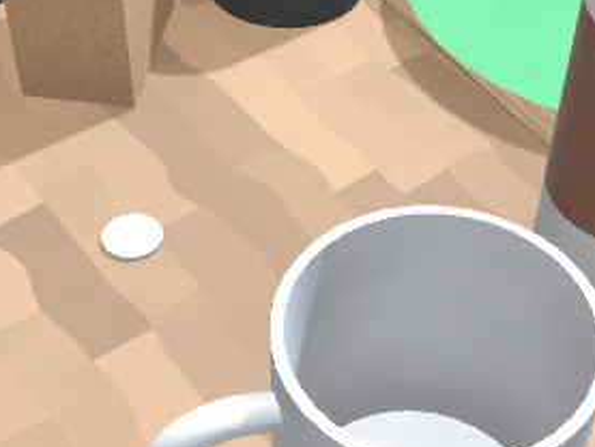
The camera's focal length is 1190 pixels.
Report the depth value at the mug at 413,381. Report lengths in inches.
~14 inches
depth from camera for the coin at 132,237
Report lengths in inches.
~17 inches
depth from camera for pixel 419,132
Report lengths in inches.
~19 inches
